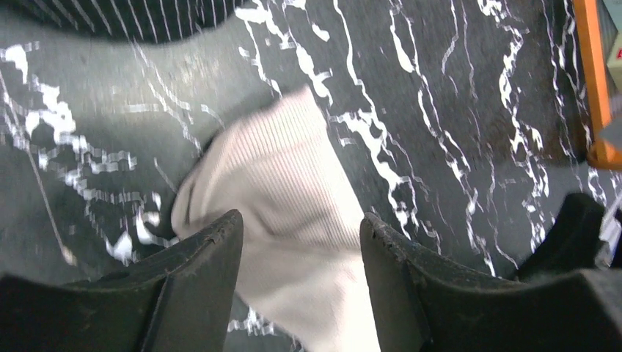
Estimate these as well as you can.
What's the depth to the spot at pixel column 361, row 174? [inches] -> 7.9 in, roughly.
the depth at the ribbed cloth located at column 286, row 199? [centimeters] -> It's roughly 16.1 cm from the lens.
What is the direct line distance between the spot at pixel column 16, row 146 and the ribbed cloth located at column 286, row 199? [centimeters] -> My estimate is 11.0 cm.
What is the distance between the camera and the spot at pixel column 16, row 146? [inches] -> That's 4.6 in.
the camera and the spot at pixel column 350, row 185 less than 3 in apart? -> No.
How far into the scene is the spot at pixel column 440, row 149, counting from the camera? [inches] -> 9.3 in, roughly.
